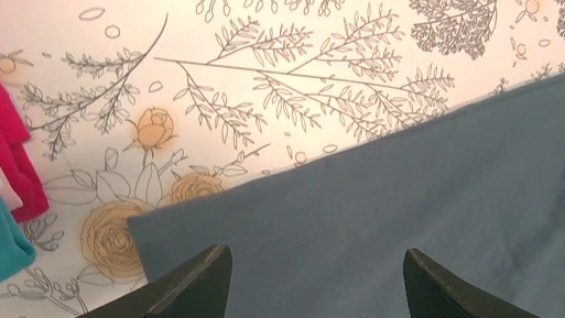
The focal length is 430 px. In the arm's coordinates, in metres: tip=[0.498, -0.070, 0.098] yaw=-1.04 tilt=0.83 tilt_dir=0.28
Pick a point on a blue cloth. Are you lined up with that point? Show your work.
Blue cloth: pixel (3, 250)
Going straight down, the gripper lands at: (275, 226)
Error right in the image ≈ -0.108 m
Error up in the image ≈ 0.001 m
Image right, in the arm's axes = (cos(yaw), sin(yaw)) = (cos(-1.04), sin(-1.04)) = (0.506, -0.862)
Image up, in the arm's axes = (-sin(yaw), cos(yaw)) = (0.862, 0.506)
Move = error right * image right + error up * image up = -0.108 * (0.506, -0.862) + 0.001 * (0.862, 0.506) = (-0.054, 0.094) m
Goal = tip + move = (0.498, -0.070) + (-0.054, 0.094) = (0.444, 0.024) m
Distance to move = sqrt((-0.054)^2 + 0.094^2) = 0.108 m
Lined up (within 0.02 m)? 0.108 >= 0.02, so no
